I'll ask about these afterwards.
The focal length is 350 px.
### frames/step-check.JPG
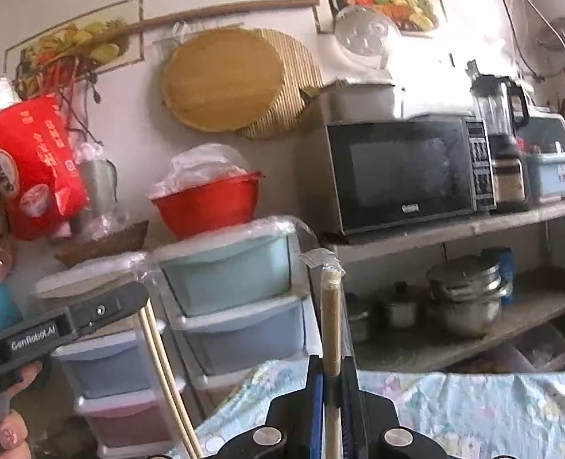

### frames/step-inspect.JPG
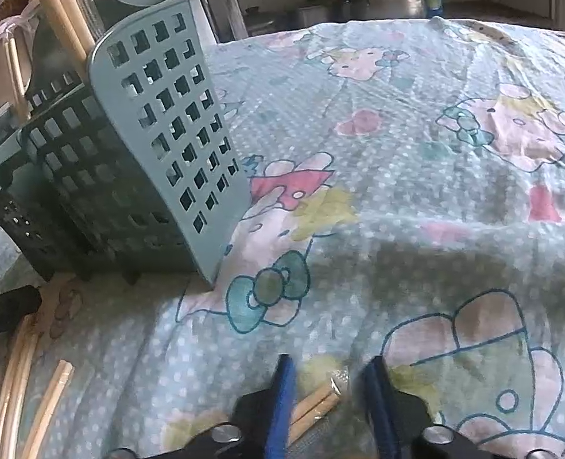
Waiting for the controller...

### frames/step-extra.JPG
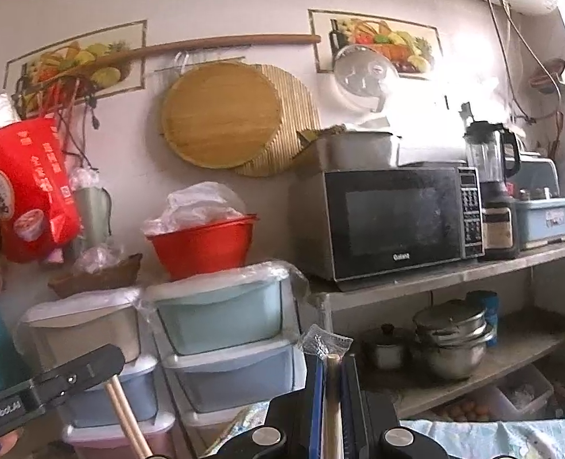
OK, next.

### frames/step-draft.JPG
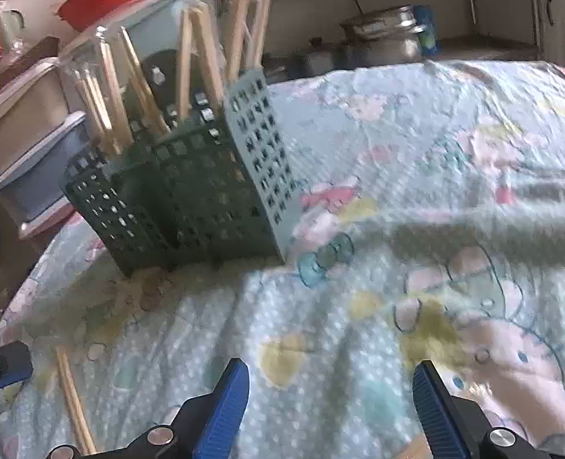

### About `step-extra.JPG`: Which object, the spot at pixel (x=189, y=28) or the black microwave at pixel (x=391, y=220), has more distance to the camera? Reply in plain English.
As for the spot at pixel (x=189, y=28) and the black microwave at pixel (x=391, y=220), the farther away is the spot at pixel (x=189, y=28).

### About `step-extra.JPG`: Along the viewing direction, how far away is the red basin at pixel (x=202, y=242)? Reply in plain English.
The distance between the lens and the red basin at pixel (x=202, y=242) is 30.9 in.

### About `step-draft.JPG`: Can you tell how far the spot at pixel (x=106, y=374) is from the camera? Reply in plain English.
The depth of the spot at pixel (x=106, y=374) is 8.7 in.

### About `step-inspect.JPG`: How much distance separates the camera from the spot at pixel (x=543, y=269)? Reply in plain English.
In camera coordinates, the spot at pixel (x=543, y=269) has a depth of 4.1 in.

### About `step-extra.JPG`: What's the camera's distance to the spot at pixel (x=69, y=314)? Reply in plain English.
The spot at pixel (x=69, y=314) lies at roughly 27.3 in from the camera.

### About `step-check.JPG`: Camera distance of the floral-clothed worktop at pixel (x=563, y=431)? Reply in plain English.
From where the picture was taken, the floral-clothed worktop at pixel (x=563, y=431) is about 11.7 in away.

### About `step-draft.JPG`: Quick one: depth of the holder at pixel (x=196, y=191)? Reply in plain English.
The camera is separated from the holder at pixel (x=196, y=191) by 9.1 in.

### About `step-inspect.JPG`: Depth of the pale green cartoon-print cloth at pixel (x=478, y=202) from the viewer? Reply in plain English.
The pale green cartoon-print cloth at pixel (x=478, y=202) has a depth from the camera of 5.9 in.

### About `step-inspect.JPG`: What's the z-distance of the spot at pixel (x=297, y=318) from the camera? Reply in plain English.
The spot at pixel (x=297, y=318) has a depth from the camera of 5.4 in.

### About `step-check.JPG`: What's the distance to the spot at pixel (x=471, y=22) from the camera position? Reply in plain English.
The z-distance from the camera to the spot at pixel (x=471, y=22) is 47.3 in.

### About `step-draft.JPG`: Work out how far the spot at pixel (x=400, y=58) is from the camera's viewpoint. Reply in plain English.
Measured from the camera, the spot at pixel (x=400, y=58) is 35.4 in away.

